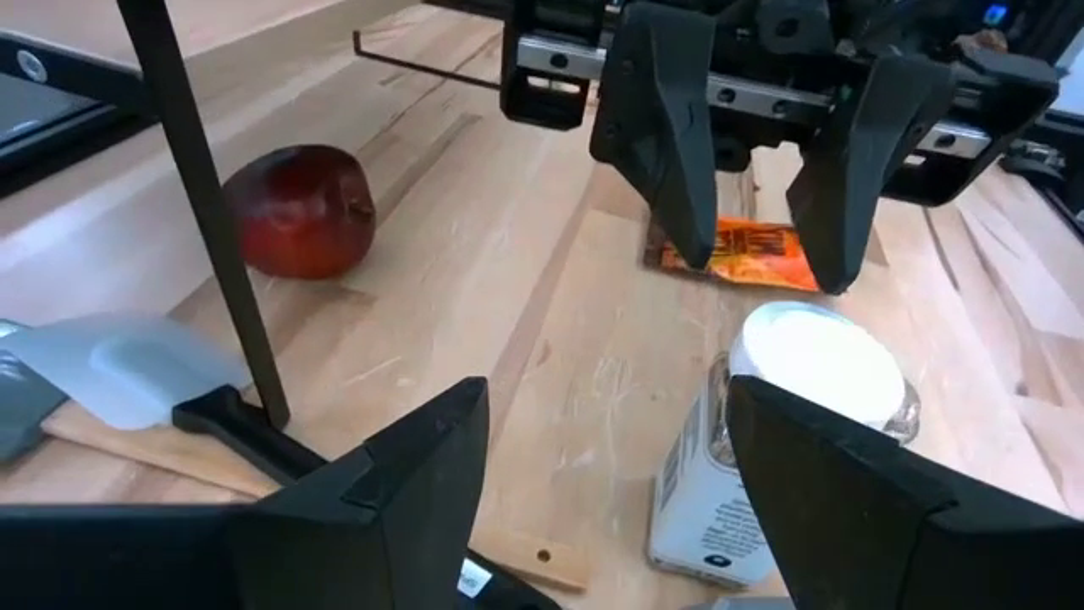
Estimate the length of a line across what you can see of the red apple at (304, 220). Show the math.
Physical span ≈ 6.6 cm
Endpoints: (284, 147), (320, 278)
Apparent span = √((320 - 284)² + (278 - 147)²) = 136 px
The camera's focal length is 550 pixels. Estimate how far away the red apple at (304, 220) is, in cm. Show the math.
Depth = focal length · physical span / apparent span = 550 · 6.6 / 136 = 26.7 cm
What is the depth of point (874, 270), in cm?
38.5
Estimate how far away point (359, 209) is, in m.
0.283
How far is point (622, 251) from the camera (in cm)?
35.7
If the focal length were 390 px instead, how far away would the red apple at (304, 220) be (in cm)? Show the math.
Depth = focal length · physical span / apparent span = 390 · 6.6 / 136 = 18.9 cm
